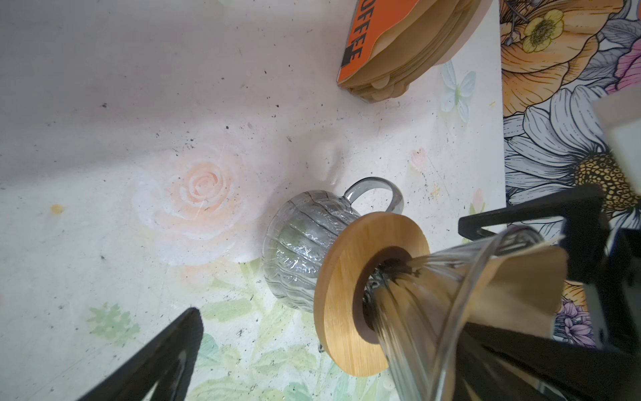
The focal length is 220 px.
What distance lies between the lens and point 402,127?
30.7 centimetres

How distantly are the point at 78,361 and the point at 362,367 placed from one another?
0.194m

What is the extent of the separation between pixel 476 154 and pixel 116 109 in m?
0.510

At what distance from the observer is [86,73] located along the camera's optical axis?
0.149 meters

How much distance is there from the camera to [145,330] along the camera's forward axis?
175 mm

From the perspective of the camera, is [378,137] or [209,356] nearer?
[209,356]

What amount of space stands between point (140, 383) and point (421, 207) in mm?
351

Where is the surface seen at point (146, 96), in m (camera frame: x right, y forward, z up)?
(-0.122, 0.165, 0.066)

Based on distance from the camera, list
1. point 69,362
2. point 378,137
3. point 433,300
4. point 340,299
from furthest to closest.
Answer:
1. point 378,137
2. point 69,362
3. point 340,299
4. point 433,300

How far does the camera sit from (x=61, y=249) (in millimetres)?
148

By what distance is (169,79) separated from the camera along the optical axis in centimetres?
17.2

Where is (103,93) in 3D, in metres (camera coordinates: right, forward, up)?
(-0.142, 0.153, 0.063)

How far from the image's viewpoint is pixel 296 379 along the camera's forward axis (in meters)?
0.248

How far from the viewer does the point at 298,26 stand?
22.1 centimetres

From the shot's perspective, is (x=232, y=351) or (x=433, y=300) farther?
(x=232, y=351)

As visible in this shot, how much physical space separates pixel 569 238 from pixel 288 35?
0.266m

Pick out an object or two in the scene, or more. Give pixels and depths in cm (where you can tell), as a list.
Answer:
- dripper (419, 294)
- carafe (297, 243): 17.8 cm
- wooden collar (341, 278): 12.8 cm
- filter (519, 278)

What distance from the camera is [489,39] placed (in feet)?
1.346
